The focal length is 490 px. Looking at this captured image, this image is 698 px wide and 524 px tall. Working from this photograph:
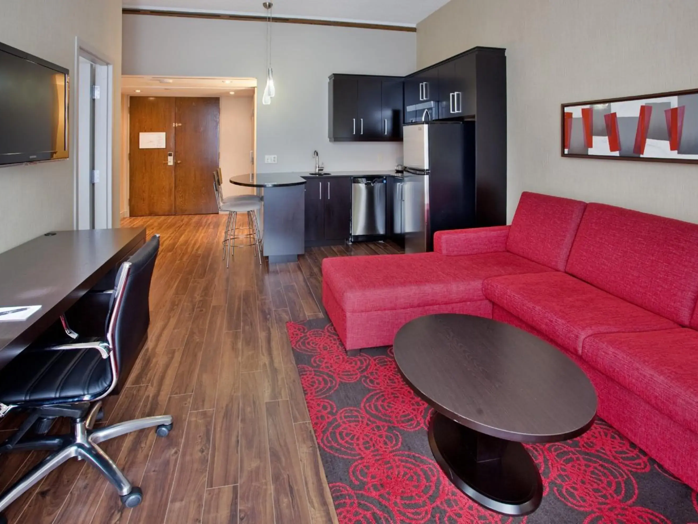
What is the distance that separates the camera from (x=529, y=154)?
4.21 meters

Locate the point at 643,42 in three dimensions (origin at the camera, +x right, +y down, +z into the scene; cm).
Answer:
(182, -135, 295)

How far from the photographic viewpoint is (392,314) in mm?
3044

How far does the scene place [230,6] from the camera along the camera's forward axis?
5841mm

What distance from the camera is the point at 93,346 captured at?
5.62ft

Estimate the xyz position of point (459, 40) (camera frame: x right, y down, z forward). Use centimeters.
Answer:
(124, -248, 542)

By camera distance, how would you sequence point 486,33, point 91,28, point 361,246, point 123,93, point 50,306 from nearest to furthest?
point 50,306 < point 91,28 < point 486,33 < point 361,246 < point 123,93

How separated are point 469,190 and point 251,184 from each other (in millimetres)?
2232

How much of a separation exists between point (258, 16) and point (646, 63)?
4754 millimetres

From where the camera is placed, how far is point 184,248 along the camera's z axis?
6.24m

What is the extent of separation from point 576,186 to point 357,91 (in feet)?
11.8

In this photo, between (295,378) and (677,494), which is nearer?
(677,494)

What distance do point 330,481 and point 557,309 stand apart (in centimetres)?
142

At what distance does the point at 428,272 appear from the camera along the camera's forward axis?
327cm

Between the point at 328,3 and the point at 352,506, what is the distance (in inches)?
219

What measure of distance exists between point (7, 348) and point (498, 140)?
4.15 m

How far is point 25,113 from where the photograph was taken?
2581mm

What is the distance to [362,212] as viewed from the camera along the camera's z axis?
250 inches

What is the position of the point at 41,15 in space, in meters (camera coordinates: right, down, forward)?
(-1.77, -1.42, 2.86)

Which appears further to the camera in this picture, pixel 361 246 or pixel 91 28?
pixel 361 246

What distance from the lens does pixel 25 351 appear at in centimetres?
188

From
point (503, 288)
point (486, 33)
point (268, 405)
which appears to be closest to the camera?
point (268, 405)
